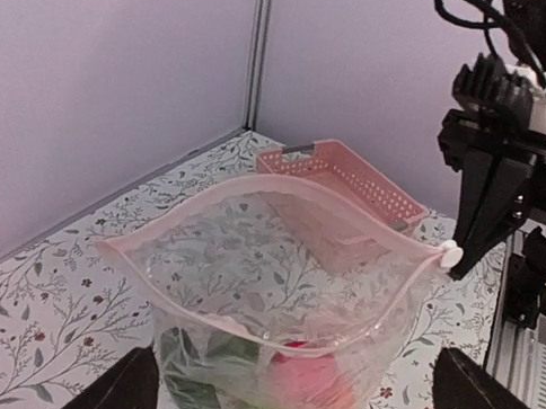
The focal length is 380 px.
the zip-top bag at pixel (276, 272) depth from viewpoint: 0.598 m
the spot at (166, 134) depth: 0.810 m
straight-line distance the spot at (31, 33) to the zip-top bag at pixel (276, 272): 0.525 m
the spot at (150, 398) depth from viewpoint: 0.094 m
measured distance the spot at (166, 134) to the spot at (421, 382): 0.682 m
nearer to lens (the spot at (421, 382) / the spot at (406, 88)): the spot at (421, 382)
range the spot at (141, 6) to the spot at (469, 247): 0.648 m
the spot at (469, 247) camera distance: 0.209 m
